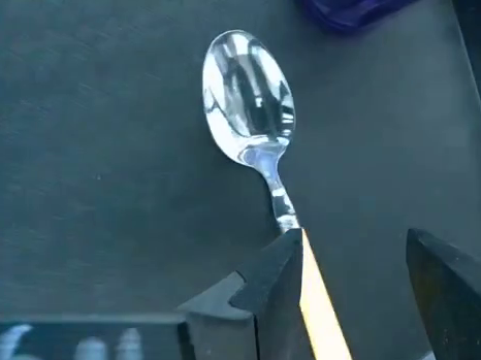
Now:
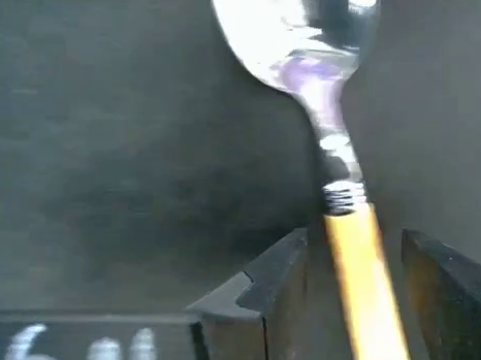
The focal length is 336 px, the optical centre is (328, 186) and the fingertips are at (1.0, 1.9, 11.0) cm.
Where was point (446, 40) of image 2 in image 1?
[344, 131]
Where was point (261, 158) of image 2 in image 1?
[233, 207]
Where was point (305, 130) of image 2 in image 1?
[262, 189]
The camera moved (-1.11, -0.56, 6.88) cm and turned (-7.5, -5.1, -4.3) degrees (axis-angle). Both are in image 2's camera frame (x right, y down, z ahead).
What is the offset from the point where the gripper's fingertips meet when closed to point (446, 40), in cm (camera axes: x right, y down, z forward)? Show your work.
Match in image 1: (344, 131)
Lens distortion: small
Corrected for the turn = (344, 131) rotated by (7.5, 5.1, 4.3) degrees = (381, 86)
Disparity in x = 381 − 446 = -65 px
Pixels from centre = 381 − 328 = 53 px
Depth = (focal length × move right − pixels from centre × move ahead) ÷ disparity = (336 × (-1.11) − 53 × 6.88) ÷ (-65) = (-372.96 − 364.64) ÷ (-65) = -737.6 ÷ (-65) = 11.3 cm
Right of the camera = (x − centre x) × depth ÷ focal length = (446 − 328) × 11.3 ÷ 336 = 4.0 cm
Down from the camera = (y − centre y) × depth ÷ focal length = (40 − 186) × 11.3 ÷ 336 = -4.9 cm
Offset = (right, down, depth) − fingertips = (4.0, -4.9, 11.3) − (1.0, 1.9, 11.0) = (3.0, -6.8, 0.3) cm
Would closing now pinch that exact spot? no
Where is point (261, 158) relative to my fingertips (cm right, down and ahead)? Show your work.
Match in image 1: (233, 207)
Lens distortion: small
Corrected for the turn = (233, 207) rotated by (7.5, 5.1, 4.3) degrees = (265, 157)
Disparity in x = 265 − 261 = 4 px, too small to triangulate
Depth by eye ≈ 10.1 cm
Right of the camera = (x − centre x) × depth ÷ focal length = (261 − 328) × 10.1 ÷ 336 = -2.0 cm
Down from the camera = (y − centre y) × depth ÷ focal length = (158 − 186) × 10.1 ÷ 336 = -0.8 cm
Offset = (right, down, depth) − fingertips = (-2.0, -0.8, 10.1) − (1.0, 1.9, 11.0) = (-3.0, -2.7, -0.9) cm
Would closing now pinch that exact spot? no
